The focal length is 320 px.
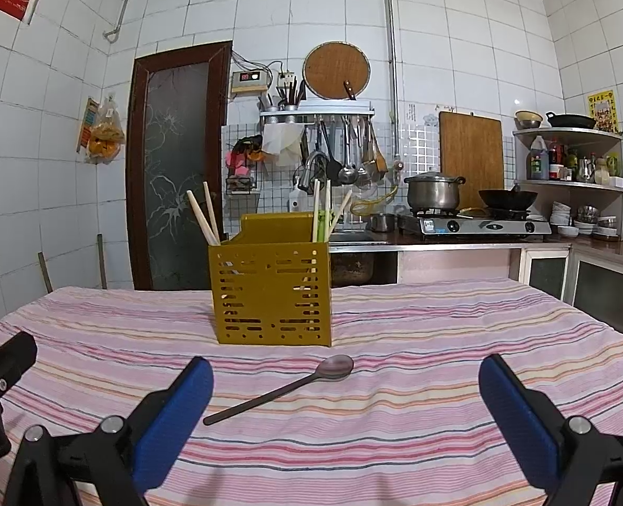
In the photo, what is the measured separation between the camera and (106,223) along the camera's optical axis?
5.621 feet

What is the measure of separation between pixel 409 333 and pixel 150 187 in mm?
1762

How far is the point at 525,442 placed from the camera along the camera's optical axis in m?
0.061

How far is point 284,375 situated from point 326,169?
4.392 ft

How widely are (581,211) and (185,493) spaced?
86.49 inches

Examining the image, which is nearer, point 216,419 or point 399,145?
point 216,419

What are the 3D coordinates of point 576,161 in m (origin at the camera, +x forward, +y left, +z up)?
(1.402, -1.568, 0.577)

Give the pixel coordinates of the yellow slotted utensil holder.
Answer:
(272, 293)

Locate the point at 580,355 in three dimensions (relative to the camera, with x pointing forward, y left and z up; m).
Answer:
(0.257, -0.300, -0.115)

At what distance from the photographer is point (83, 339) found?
0.377 meters

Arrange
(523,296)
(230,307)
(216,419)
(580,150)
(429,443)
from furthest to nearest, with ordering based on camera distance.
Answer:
(580,150), (523,296), (230,307), (216,419), (429,443)

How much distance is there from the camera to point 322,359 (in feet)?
1.125

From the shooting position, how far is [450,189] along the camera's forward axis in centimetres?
129.5

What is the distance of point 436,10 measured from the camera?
1.511m

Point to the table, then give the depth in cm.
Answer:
(448, 443), 19.4 cm

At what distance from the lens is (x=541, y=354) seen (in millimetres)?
285

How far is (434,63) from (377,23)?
1.364 ft

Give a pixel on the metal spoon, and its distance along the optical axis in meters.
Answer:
[286,390], 0.283 meters

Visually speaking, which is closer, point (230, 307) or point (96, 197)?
point (230, 307)

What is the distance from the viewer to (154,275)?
5.878 feet
